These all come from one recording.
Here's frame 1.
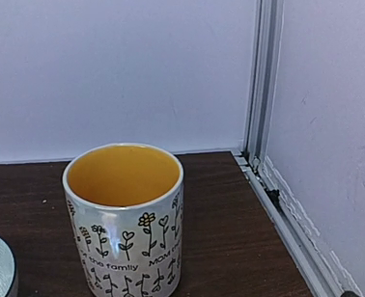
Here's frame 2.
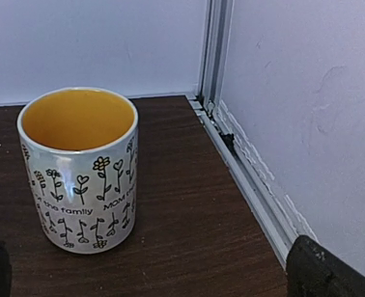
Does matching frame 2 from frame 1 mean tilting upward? no
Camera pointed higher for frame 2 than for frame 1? no
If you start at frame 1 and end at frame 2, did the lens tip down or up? down
